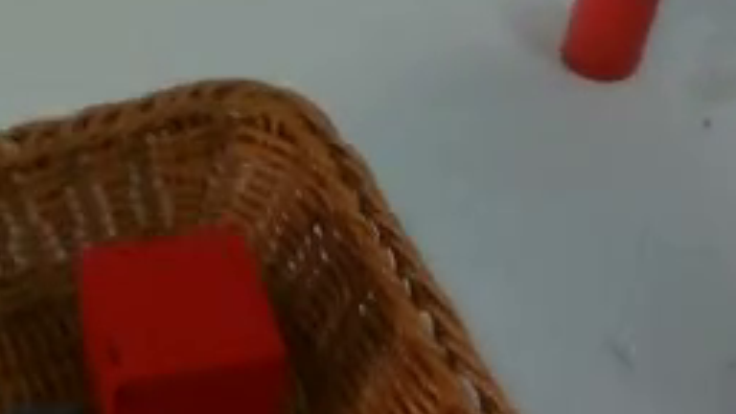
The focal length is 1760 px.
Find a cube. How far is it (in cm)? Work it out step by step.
Location: (182, 343)
Edge pixels: (87, 372), (280, 338)
Size in pixels = sqrt((280 - 87)^2 + (372 - 338)^2) = 196 px
True size: about 5.3 cm
Distance = focal length * true size / size in pixels = 1760 * 5.3 / 196 = 47.6 cm
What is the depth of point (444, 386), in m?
0.479
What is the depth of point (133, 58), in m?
0.657
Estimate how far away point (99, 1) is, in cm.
68.1
